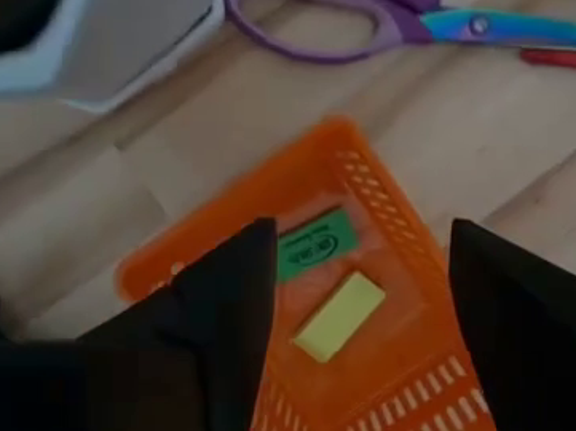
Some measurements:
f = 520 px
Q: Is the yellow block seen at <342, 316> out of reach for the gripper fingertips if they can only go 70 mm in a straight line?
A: yes
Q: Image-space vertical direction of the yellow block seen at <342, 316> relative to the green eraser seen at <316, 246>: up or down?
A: down
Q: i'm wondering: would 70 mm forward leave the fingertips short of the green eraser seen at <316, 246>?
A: yes
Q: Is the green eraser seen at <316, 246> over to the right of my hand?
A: no
